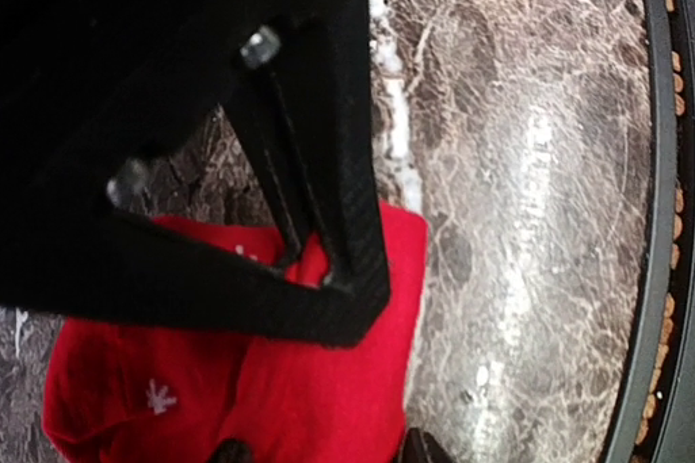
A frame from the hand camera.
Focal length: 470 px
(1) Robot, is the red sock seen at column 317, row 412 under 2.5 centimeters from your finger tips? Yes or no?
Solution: yes
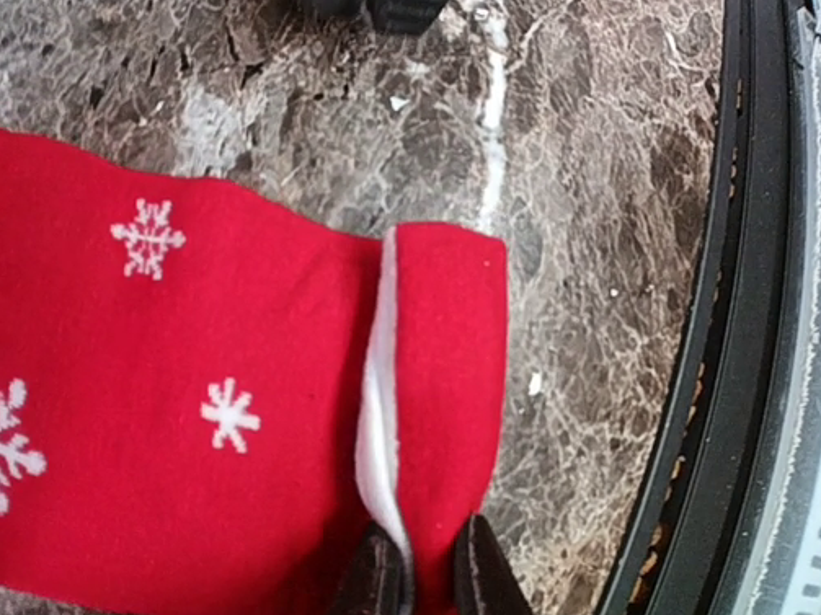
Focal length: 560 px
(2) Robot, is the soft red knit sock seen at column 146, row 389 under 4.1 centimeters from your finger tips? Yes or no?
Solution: no
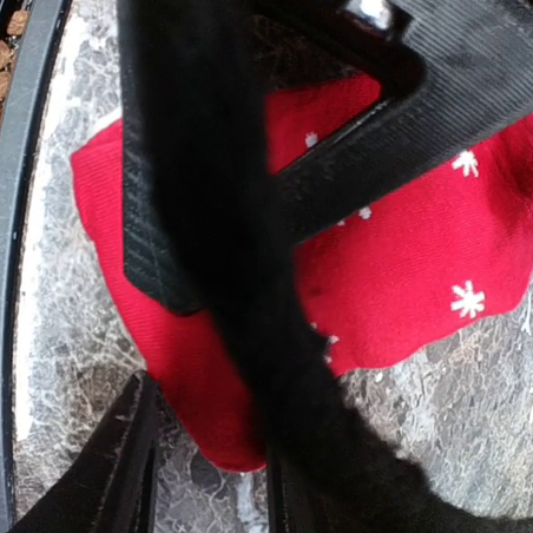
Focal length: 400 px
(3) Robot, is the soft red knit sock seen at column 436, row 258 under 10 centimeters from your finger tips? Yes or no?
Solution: yes
